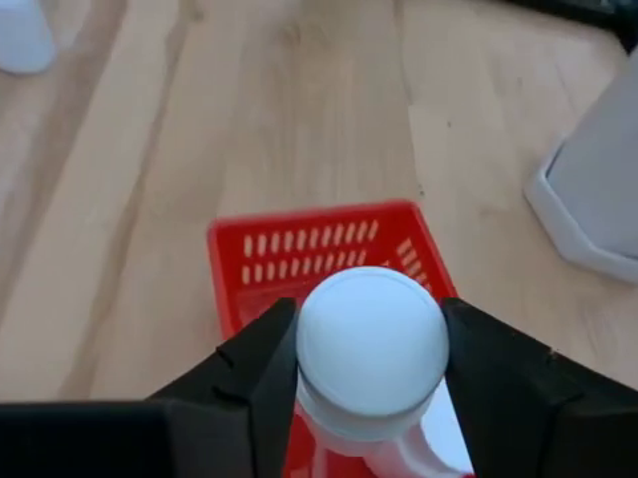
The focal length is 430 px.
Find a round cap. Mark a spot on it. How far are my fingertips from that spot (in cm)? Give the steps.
Where the fingertips would meet: at (367, 316), depth ≈ 10.9 cm
Round cap: at (371, 327), depth ≈ 9.8 cm
Forward = object depth - fingertip depth = 9.8 - 10.9 = -1.1 cm
Right of the fingertips ≈ 0.0 cm
Down from the fingertips ≈ 0.1 cm
Distance = √(forward² + right² + down²) = √((-1.1)² + 0.0² + 0.1²) = 1.1 cm
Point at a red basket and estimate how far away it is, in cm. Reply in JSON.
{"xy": [277, 251], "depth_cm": 22.6}
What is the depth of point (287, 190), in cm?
29.0
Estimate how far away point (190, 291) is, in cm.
23.9
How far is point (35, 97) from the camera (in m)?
0.279
